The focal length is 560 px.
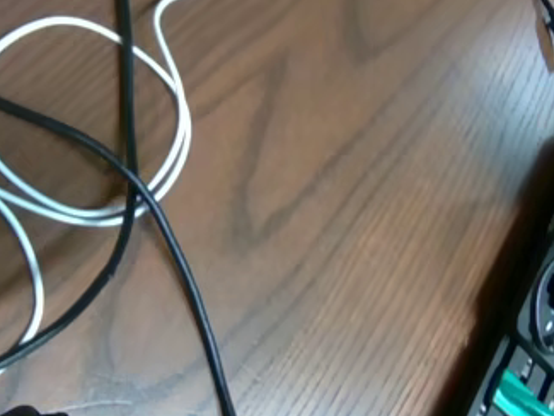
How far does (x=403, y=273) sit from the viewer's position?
0.324 metres

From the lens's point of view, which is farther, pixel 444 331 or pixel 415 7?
pixel 415 7

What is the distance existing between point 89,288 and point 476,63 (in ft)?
0.981

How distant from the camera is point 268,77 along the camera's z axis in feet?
1.009

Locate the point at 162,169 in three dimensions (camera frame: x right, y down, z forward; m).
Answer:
(-0.053, -0.018, 0.269)

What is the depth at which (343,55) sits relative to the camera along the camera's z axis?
13.16 inches

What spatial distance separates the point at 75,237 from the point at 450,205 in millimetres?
225

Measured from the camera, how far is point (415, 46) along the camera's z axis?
0.362 metres

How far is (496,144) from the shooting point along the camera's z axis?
1.254ft

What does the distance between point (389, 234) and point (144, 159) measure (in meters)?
0.146

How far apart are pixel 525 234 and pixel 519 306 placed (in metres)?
0.069

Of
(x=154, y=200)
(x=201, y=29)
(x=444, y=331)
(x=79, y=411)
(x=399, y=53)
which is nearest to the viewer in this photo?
(x=79, y=411)

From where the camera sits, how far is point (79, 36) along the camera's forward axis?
10.48 inches

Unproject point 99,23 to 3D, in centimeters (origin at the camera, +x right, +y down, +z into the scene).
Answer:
(-8.2, -8.6, 27.2)

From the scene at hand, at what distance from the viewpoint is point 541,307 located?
331 mm

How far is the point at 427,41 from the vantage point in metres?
0.368
